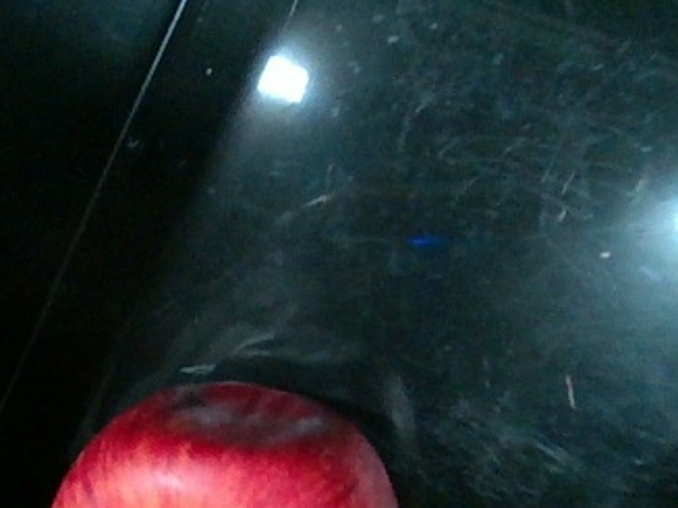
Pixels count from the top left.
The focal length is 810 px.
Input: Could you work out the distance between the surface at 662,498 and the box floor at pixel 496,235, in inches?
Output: 3 in.
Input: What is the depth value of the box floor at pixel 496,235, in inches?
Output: 7 in.
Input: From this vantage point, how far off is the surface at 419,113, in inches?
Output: 7 in.
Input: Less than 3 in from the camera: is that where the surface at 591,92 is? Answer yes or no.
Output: No.
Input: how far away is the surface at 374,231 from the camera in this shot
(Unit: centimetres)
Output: 19 cm.
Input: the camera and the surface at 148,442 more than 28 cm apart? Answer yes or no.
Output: No.
